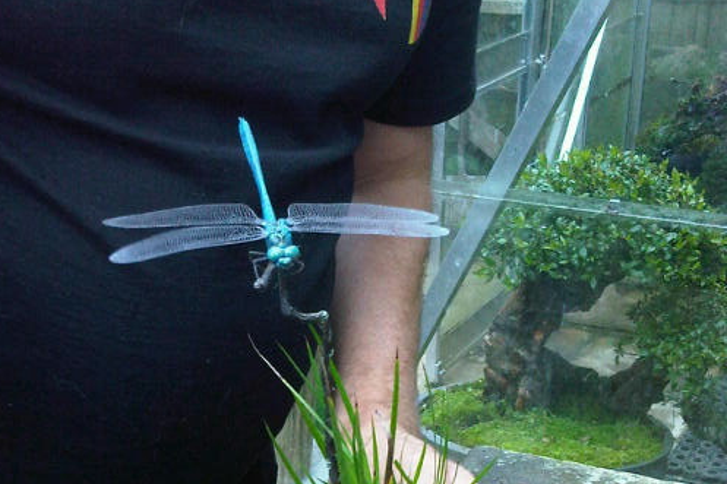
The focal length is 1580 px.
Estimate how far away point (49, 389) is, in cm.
82.1
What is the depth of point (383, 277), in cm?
100.4
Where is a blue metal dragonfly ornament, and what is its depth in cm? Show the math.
Location: (266, 230)
Endpoints: (106, 224), (445, 230)
Size in the image = sqrt((445 - 106)**2 + (230 - 224)**2) = 339 px
Physical size ~ 17.4 cm
Depth = focal length * physical size / size in the image = 1580 * 17.4 / 339 = 81.1 cm
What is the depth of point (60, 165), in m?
0.79
